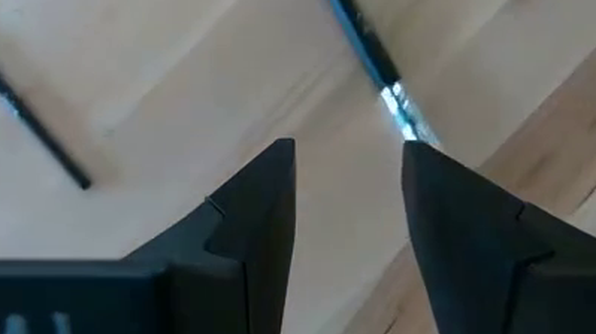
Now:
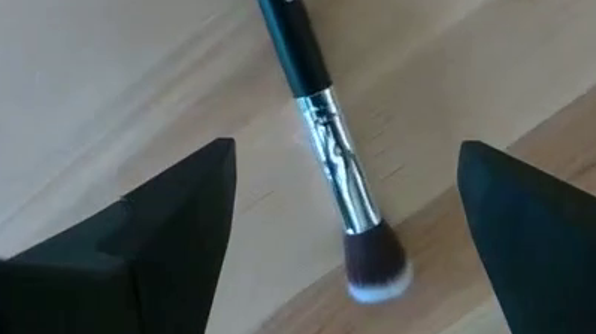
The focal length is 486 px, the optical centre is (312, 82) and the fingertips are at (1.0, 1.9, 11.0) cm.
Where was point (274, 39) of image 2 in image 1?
[361, 57]
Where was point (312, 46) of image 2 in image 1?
[386, 56]
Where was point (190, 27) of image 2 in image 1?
[306, 63]
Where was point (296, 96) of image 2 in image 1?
[381, 91]
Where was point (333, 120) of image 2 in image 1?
[406, 101]
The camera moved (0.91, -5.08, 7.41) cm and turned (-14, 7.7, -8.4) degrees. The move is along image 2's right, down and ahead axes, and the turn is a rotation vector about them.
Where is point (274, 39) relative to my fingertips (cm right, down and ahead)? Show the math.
Same point in image 1: (361, 57)
Lens distortion: small
Corrected for the turn = (361, 57) rotated by (14, -7.7, 8.4) degrees = (308, -62)
Shift in y = -62 − 39 = -101 px
Pixels from centre = -62 − 82 = -144 px
Depth = (focal length × move down − pixels from centre × move ahead) / shift = (486 × (-5.08) − (-144) × 7.41) / (-101) = (-2468.88 − (-1067.04)) / (-101) = -1401.84 / (-101) = 13.9 cm
Right of the camera = (x − centre x) × depth / focal length = (274 − 312) × 13.9 / 486 = -1.1 cm
Down from the camera = (y − centre y) × depth / focal length = (39 − 82) × 13.9 / 486 = -1.2 cm
From the fingertips = (right, down, depth) − fingertips = (-1.1, -1.2, 13.9) − (1.0, 1.9, 11.0) = (-2.1, -3.1, 2.9) cm
Between the fingers? no
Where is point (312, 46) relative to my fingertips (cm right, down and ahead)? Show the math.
Same point in image 1: (386, 56)
Lens distortion: small
Corrected for the turn = (386, 56) rotated by (14, -7.7, 8.4) degrees = (334, -59)
Shift in y = -59 − 46 = -105 px
Pixels from centre = -59 − 82 = -141 px
Depth = (focal length × move down − pixels from centre × move ahead) / shift = (486 × (-5.08) − (-141) × 7.41) / (-105) = (-2468.88 − (-1044.81)) / (-105) = -1424.07 / (-105) = 13.6 cm
Right of the camera = (x − centre x) × depth / focal length = (312 − 312) × 13.6 / 486 = 0.0 cm
Down from the camera = (y − centre y) × depth / focal length = (46 − 82) × 13.6 / 486 = -1.0 cm
From the fingertips = (right, down, depth) − fingertips = (0.0, -1.0, 13.6) − (1.0, 1.9, 11.0) = (-1.0, -2.9, 2.6) cm
Between the fingers? no
